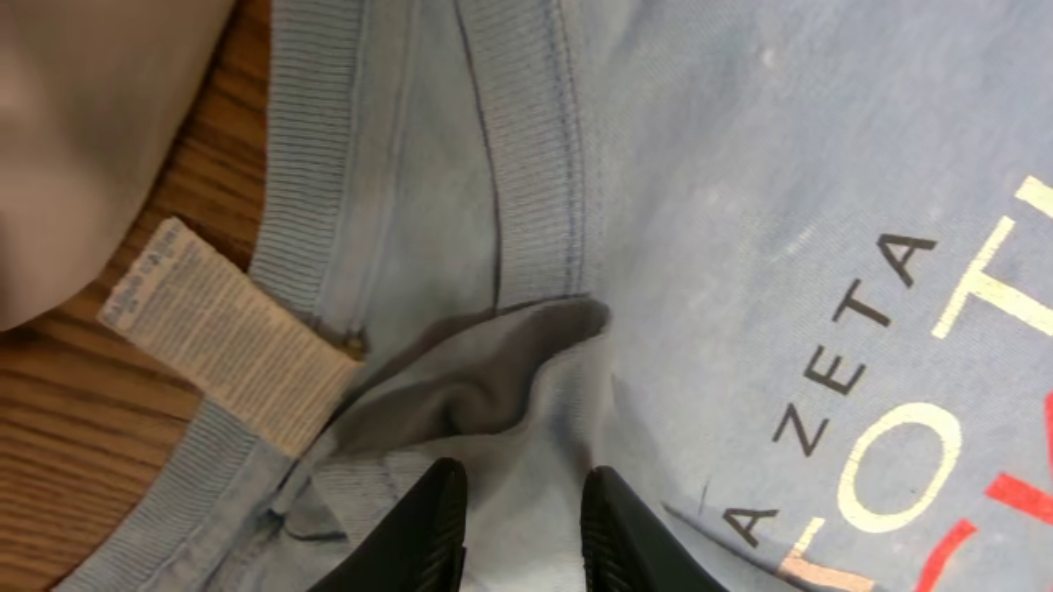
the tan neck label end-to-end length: 4.8 centimetres.
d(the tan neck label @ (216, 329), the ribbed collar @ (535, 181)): 7.2 centimetres.
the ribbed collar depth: 10.8 centimetres.
